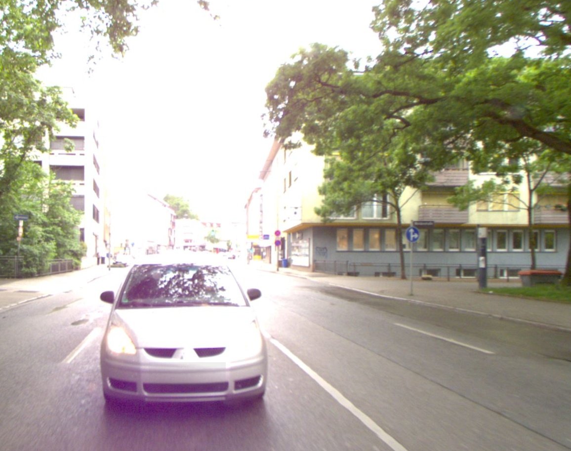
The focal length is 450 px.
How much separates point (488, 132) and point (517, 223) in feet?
72.0

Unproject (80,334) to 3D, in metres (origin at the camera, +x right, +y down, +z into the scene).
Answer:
(-4.21, 2.24, 8.44)

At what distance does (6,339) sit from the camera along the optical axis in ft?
25.2

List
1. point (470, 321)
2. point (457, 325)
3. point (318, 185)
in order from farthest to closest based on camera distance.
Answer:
point (318, 185) → point (470, 321) → point (457, 325)

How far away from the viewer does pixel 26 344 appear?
726 centimetres

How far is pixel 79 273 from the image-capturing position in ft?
94.1

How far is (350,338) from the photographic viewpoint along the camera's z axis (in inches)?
364

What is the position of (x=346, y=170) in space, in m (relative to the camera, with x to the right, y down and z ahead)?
(2.76, -2.78, 25.37)

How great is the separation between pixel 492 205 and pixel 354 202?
47.4 ft

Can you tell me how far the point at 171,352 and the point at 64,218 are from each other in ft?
109

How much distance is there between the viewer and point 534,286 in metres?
20.8

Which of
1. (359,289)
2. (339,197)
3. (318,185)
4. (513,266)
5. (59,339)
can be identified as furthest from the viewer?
(513,266)

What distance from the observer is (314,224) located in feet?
119

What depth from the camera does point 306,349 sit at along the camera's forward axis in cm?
778

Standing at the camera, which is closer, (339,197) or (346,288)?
(346,288)

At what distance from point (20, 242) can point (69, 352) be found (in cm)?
1948

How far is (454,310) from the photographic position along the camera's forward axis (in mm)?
14728

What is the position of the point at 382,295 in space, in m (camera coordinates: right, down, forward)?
(3.59, 2.86, 19.55)

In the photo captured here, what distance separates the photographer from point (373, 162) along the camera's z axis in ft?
77.9

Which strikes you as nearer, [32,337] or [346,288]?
[32,337]

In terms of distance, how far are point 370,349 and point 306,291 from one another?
1179cm

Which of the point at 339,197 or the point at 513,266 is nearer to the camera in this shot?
the point at 339,197

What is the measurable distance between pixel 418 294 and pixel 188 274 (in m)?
16.0
